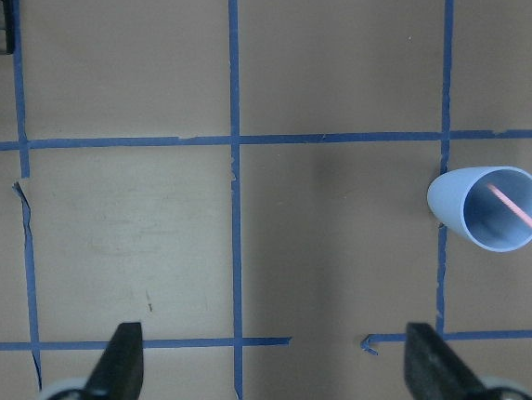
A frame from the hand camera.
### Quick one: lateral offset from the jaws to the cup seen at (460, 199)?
From here, 20.3 cm right.

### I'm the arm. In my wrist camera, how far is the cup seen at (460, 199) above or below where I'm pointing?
Just 1.0 cm up.

